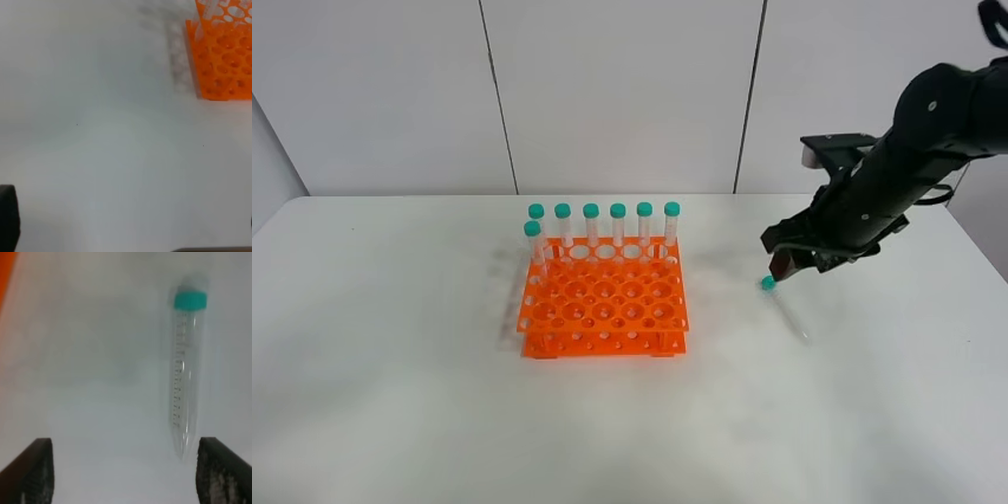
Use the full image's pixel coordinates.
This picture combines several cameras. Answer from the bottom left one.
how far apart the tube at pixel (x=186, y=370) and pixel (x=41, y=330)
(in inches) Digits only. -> 4.3
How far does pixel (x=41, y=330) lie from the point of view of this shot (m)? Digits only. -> 0.237
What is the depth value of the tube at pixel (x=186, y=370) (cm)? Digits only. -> 23.3
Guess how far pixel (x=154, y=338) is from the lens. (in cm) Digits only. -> 23.4
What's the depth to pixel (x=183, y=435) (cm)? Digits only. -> 23.5
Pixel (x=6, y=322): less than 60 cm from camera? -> Yes
